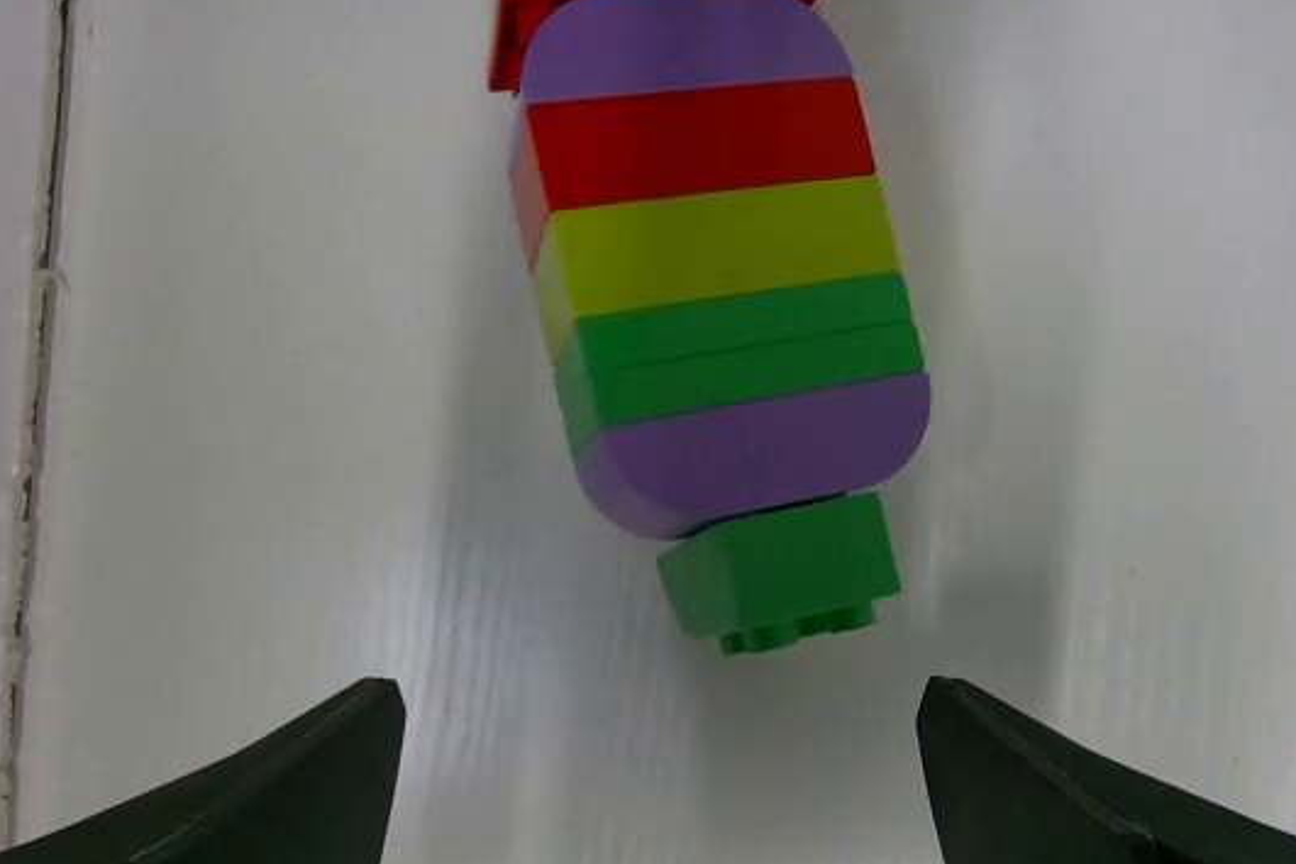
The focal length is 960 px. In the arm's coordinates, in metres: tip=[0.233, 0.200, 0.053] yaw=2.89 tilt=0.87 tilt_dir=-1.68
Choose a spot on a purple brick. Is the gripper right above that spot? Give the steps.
Purple brick: at (665, 477)
Spot straight below the gripper: (711, 668)
Error right in the image ≈ -0.001 m
Error up in the image ≈ 0.038 m
Image right, in the arm's axes = (cos(yaw), sin(yaw)) = (cos(2.89), sin(2.89)) = (-0.969, 0.249)
Image up, in the arm's axes = (-sin(yaw), cos(yaw)) = (-0.249, -0.969)
Move = error right × image right + error up × image up = -0.001 × (-0.969, 0.249) + 0.038 × (-0.249, -0.969) = (-0.008, -0.037) m
New position = tip + move = (0.233, 0.200) + (-0.008, -0.037) = (0.225, 0.163) m
Distance to move = √((-0.008)² + (-0.037)²) = 0.038 m
Lined up (within 0.02 m)? 0.038 ≥ 0.02, so no
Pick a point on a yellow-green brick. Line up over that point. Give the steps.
Yellow-green brick: at (616, 257)
Spot straight below the gripper: (711, 668)
Error right in the image ≈ -0.009 m
Error up in the image ≈ 0.076 m
Image right, in the arm's axes = (cos(yaw), sin(yaw)) = (cos(2.89), sin(2.89)) = (-0.969, 0.249)
Image up, in the arm's axes = (-sin(yaw), cos(yaw)) = (-0.249, -0.969)
Move = error right × image right + error up × image up = -0.009 × (-0.969, 0.249) + 0.076 × (-0.249, -0.969) = (-0.010, -0.076) m
New position = tip + move = (0.233, 0.200) + (-0.010, -0.076) = (0.223, 0.124) m
Distance to move = √((-0.010)² + (-0.076)²) = 0.077 m
Already lined up (within 0.02 m)? 0.077 ≥ 0.02, so no
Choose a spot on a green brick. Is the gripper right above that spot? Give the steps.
Green brick: at (767, 579)
Spot straight below the gripper: (711, 668)
Error right in the image ≈ 0.015 m
Error up in the image ≈ 0.020 m
Image right, in the arm's axes = (cos(yaw), sin(yaw)) = (cos(2.89), sin(2.89)) = (-0.969, 0.249)
Image up, in the arm's axes = (-sin(yaw), cos(yaw)) = (-0.249, -0.969)
Move = error right × image right + error up × image up = 0.015 × (-0.969, 0.249) + 0.020 × (-0.249, -0.969) = (-0.020, -0.016) m
New position = tip + move = (0.233, 0.200) + (-0.020, -0.016) = (0.213, 0.184) m
Distance to move = √((-0.020)² + (-0.016)²) = 0.026 m
Lined up (within 0.02 m)? 0.026 ≥ 0.02, so no
